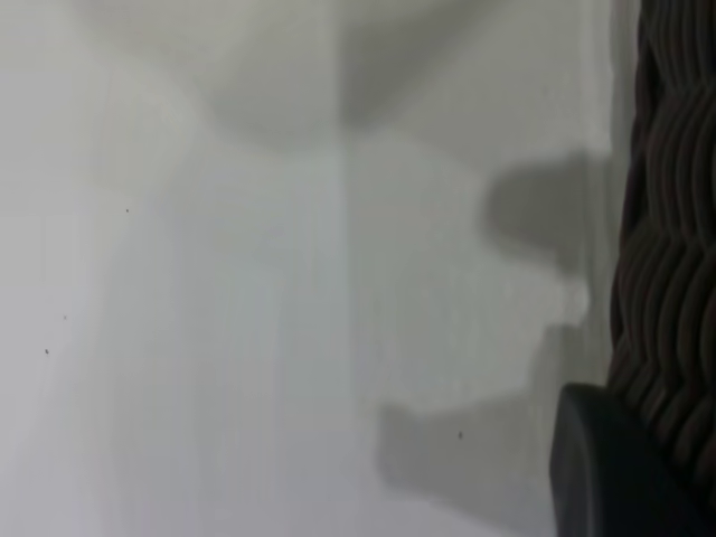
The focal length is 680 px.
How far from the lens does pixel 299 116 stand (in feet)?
0.674

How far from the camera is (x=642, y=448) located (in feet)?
0.337

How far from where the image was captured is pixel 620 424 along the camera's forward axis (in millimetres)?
109

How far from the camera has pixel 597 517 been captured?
86 millimetres

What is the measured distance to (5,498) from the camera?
0.257m
